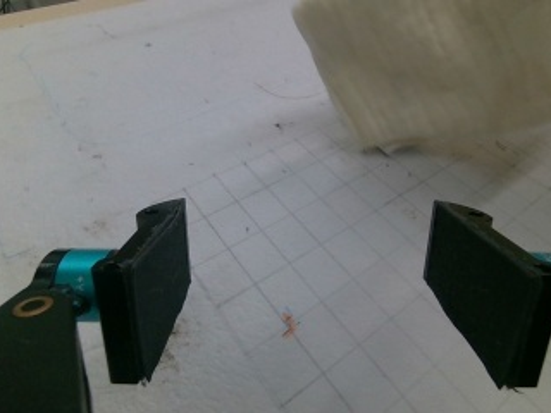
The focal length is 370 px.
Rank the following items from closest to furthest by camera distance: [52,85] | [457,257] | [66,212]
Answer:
[457,257] < [66,212] < [52,85]

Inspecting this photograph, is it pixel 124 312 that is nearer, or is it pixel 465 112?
pixel 124 312

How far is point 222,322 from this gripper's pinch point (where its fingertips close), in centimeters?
6.8

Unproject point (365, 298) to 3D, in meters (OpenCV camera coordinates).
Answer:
(0.041, 0.042, 0.169)

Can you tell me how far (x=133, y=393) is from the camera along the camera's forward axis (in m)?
0.135

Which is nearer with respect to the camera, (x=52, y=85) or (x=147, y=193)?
(x=147, y=193)

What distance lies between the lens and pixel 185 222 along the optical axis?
0.334 ft

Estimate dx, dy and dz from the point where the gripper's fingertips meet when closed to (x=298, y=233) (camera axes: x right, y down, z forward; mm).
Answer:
(3, 7, 79)

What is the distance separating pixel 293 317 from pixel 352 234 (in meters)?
0.057

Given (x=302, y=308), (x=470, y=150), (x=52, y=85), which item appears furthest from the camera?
(x=52, y=85)

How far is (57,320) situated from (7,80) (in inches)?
11.47

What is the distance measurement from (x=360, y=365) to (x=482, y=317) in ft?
0.258

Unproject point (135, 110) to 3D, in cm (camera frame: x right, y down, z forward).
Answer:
(-9.7, -6.6, 25.6)

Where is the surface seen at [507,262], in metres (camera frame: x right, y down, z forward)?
(0.046, 0.011, 0.074)

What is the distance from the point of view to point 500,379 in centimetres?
7.3

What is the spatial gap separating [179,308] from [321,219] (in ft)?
0.385

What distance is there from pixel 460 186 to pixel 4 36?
38.4cm

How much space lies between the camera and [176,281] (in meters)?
0.092

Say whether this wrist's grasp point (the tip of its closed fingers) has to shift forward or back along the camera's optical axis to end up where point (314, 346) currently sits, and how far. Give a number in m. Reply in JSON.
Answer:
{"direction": "forward", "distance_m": 0.039}

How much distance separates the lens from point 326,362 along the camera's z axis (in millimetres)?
148

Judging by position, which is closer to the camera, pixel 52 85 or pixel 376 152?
pixel 376 152

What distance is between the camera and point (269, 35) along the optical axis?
1.158ft

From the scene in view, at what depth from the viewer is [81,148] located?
22.6cm

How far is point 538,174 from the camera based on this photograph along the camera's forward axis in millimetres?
236

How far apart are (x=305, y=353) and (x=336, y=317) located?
0.071ft

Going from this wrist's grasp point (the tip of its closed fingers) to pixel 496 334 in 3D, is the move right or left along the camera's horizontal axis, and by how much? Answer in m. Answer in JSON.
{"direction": "right", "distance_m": 0.036}

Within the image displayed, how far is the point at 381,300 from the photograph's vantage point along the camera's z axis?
168mm
